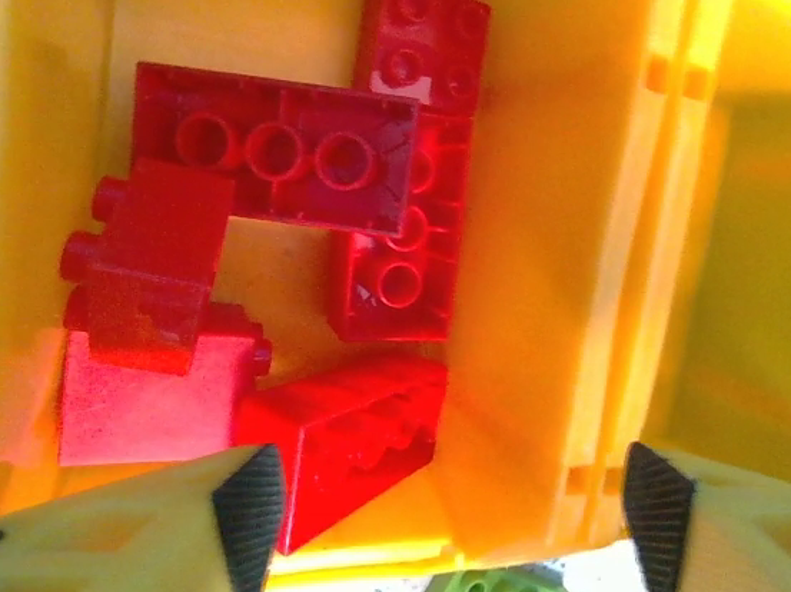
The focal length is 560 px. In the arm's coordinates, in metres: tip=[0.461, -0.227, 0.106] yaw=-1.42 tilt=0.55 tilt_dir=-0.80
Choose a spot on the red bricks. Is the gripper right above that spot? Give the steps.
Red bricks: at (275, 158)
Going straight down, the gripper lands at: (328, 340)
Error right in the image ≈ -0.018 m
Error up in the image ≈ 0.053 m
Image right, in the arm's axes = (cos(yaw), sin(yaw)) = (cos(-1.42), sin(-1.42)) = (0.150, -0.989)
Image up, in the arm's axes = (-sin(yaw), cos(yaw)) = (0.989, 0.150)
Move = error right * image right + error up * image up = -0.018 * (0.150, -0.989) + 0.053 * (0.989, 0.150) = (0.050, 0.026) m
Target = tip + move = (0.461, -0.227) + (0.050, 0.026) = (0.511, -0.201) m
Length of the move = sqrt(0.050^2 + 0.026^2) = 0.056 m
Lined up (within 0.02 m)? 0.056 >= 0.02, so no
